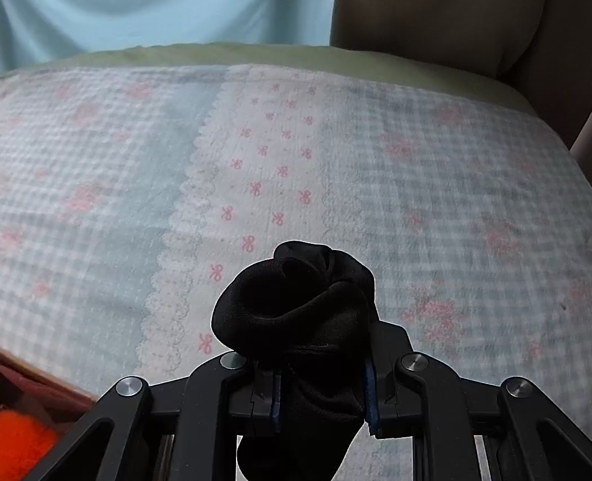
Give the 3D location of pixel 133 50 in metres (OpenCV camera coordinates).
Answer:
(-0.322, -0.353, 0.536)

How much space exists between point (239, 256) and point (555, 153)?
456mm

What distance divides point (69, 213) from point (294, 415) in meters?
0.340

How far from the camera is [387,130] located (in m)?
0.395

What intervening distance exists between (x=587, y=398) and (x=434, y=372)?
28.2cm

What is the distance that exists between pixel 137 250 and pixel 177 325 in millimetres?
84

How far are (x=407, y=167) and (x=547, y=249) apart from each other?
0.184 meters

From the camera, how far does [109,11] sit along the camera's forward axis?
25.72 inches

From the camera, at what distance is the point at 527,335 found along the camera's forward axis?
0.809 ft

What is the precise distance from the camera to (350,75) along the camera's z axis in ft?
1.533

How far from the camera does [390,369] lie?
0.267 ft

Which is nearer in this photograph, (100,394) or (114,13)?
(100,394)

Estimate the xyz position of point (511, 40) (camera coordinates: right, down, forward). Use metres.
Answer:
(0.384, -0.354, 0.454)

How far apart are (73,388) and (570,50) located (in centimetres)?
86.1

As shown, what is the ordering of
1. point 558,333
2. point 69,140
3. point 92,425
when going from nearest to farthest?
point 92,425, point 558,333, point 69,140

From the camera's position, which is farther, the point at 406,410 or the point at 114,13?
the point at 114,13

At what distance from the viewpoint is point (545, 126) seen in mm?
420

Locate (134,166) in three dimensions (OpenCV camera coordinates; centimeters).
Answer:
(-18.2, -7.8, 35.1)

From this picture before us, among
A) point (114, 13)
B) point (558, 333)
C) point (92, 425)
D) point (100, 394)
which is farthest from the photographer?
point (114, 13)

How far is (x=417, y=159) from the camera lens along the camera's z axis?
368 millimetres

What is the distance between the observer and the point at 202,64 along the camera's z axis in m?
0.477

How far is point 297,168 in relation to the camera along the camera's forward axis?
1.156ft

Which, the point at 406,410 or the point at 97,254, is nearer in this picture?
the point at 406,410
